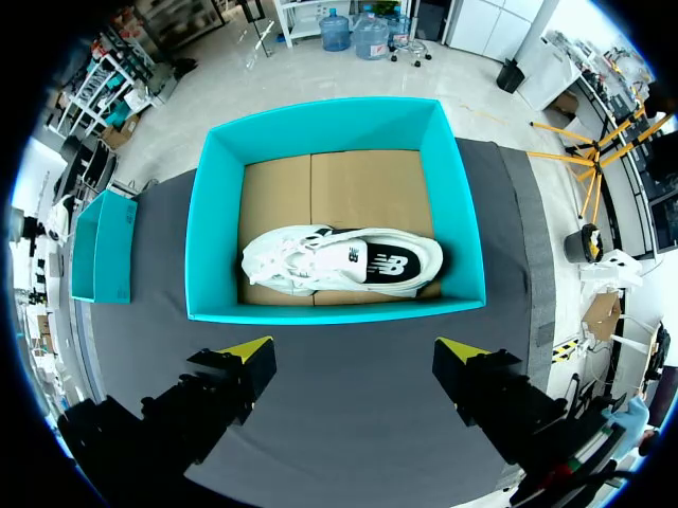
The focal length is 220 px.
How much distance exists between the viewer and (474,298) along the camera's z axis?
0.237 metres

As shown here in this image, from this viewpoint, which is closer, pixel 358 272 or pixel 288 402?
pixel 358 272

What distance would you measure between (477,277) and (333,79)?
1.851 meters

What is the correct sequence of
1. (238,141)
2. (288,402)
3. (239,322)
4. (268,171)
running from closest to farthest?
(239,322) → (238,141) → (288,402) → (268,171)

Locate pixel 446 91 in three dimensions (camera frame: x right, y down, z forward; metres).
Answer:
(0.731, -1.366, 1.303)

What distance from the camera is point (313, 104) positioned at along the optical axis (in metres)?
0.257

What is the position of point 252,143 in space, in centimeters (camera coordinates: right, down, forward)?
(-18.1, -20.5, 32.1)

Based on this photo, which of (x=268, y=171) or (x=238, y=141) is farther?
(x=268, y=171)

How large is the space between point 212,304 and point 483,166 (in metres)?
0.562

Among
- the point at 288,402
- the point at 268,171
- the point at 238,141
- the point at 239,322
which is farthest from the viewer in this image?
the point at 268,171

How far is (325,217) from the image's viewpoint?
1.225 feet

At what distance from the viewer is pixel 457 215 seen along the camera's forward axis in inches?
10.67

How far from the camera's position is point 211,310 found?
0.264 meters

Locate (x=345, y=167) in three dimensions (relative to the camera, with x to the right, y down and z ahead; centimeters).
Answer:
(-1.8, -17.0, 38.3)

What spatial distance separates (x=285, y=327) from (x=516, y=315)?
0.438 metres

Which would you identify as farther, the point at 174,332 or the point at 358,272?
the point at 174,332

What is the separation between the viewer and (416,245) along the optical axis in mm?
291

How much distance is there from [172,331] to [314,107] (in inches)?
20.98

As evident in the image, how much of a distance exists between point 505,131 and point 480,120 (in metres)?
0.240

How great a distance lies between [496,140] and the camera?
1.237 m

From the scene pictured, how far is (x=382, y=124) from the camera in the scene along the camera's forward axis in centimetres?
31.2

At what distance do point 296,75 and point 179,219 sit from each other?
5.788ft

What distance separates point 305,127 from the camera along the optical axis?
0.306 meters
